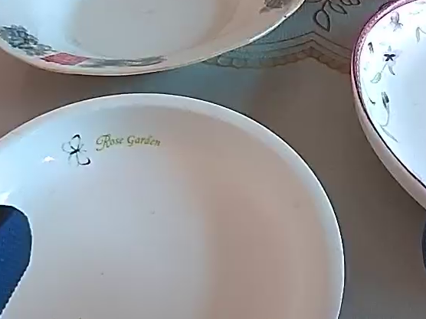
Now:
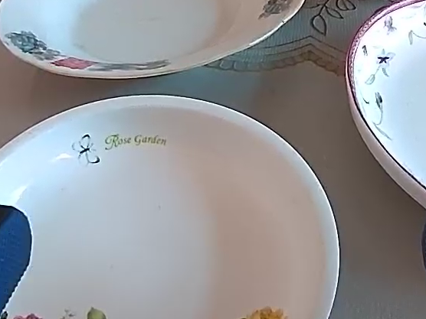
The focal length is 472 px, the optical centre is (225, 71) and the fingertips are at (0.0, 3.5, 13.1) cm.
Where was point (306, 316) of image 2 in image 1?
out of view
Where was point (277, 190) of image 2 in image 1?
[278, 195]
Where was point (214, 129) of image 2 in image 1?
[210, 130]
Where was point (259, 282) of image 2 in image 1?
[259, 294]
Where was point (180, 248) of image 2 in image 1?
[174, 256]
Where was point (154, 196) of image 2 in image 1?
[147, 200]
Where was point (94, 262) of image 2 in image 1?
[84, 269]
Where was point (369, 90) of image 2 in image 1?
[375, 88]
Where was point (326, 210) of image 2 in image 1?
[329, 217]
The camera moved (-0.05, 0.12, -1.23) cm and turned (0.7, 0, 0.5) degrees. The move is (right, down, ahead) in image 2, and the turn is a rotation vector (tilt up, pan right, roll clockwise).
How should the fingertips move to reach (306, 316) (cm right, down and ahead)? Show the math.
Same point in image 1: out of view, so can't triangulate
Estimated depth: about 13.7 cm
Right of the camera: about 2.6 cm
Down from the camera: about 8.0 cm
From the fingertips = (right, down, depth) - fingertips = (2.6, 8.0, 13.7) - (0.0, 3.5, 13.1) = (2.6, 4.5, 0.6) cm
Between the fingers? no
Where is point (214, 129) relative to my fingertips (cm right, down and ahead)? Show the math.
Same point in image 1: (210, 130)
Lens distortion: small
With the camera's turn undone = (210, 130) rotated by (-0.7, 0, -0.5) degrees = (211, 136)
Shift in y = 136 - 129 = 7 px, too small to triangulate
Estimated depth: about 20.4 cm
Right of the camera = (x - centre x) * depth / focal length = (214 - 225) * 20.4 / 472 = -0.5 cm
Down from the camera = (y - centre y) * depth / focal length = (129 - 71) * 20.4 / 472 = 2.5 cm
From the fingertips = (right, down, depth) - fingertips = (-0.5, 2.5, 20.4) - (0.0, 3.5, 13.1) = (-0.5, -1.0, 7.3) cm
Between the fingers? no
